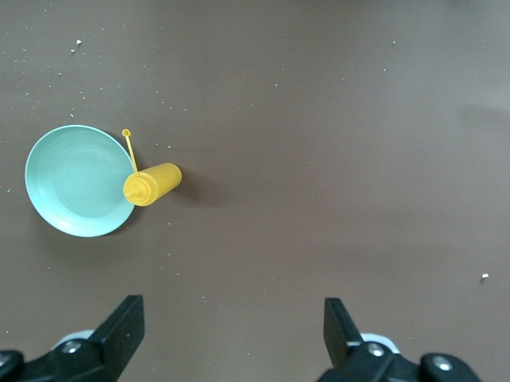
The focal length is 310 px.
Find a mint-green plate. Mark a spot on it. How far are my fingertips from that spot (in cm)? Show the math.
Where the fingertips would meet: at (236, 304), depth ≈ 16.4 cm
Mint-green plate: at (78, 167), depth ≈ 55.0 cm
Forward = object depth - fingertip depth = 55.0 - 16.4 = 38.6 cm
Right of the fingertips ≈ -31.0 cm
Down from the fingertips ≈ -10.4 cm
Distance = sqrt(forward^2 + right^2 + down^2) = sqrt(38.6^2 + (-31.0)^2 + (-10.4)^2) = 50.6 cm
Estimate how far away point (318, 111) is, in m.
0.533
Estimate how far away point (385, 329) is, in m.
0.607
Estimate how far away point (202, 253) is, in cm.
58.1
